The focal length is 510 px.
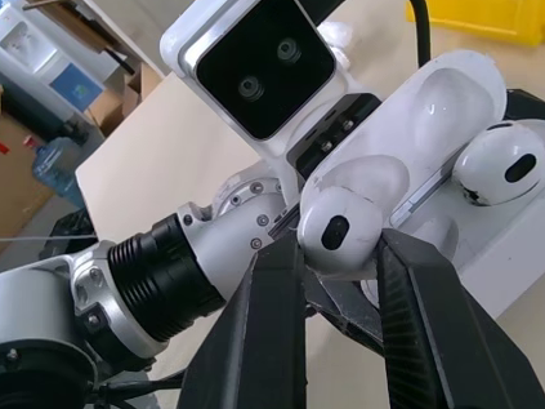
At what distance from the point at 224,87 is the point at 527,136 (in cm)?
9.9

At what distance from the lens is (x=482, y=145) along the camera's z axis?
0.397 feet

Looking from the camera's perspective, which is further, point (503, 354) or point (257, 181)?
point (257, 181)

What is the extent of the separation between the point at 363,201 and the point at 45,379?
203 millimetres

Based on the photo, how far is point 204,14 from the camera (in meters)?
0.18

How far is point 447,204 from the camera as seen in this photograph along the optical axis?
5.29 inches

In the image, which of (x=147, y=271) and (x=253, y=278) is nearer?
(x=253, y=278)

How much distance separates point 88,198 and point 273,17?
60.2 cm

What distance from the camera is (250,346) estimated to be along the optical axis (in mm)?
64

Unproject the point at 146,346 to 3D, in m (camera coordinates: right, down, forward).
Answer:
(-0.062, 0.070, 0.257)

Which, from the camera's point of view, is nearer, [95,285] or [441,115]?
[441,115]

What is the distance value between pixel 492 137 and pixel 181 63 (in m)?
0.11

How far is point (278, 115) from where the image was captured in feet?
0.61

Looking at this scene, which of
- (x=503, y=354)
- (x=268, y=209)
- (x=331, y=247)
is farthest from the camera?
(x=268, y=209)

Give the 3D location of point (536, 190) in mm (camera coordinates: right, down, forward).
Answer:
(67, -4, 124)

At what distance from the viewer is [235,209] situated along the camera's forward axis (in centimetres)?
24.7

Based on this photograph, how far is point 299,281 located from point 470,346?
0.086ft

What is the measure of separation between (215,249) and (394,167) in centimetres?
13.4

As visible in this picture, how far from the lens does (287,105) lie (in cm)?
18.5

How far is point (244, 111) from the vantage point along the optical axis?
181 millimetres

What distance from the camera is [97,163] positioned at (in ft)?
2.58

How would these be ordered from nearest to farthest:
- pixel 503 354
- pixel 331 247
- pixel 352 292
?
pixel 503 354, pixel 331 247, pixel 352 292

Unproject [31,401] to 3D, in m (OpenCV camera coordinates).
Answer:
(-0.112, 0.092, 0.244)
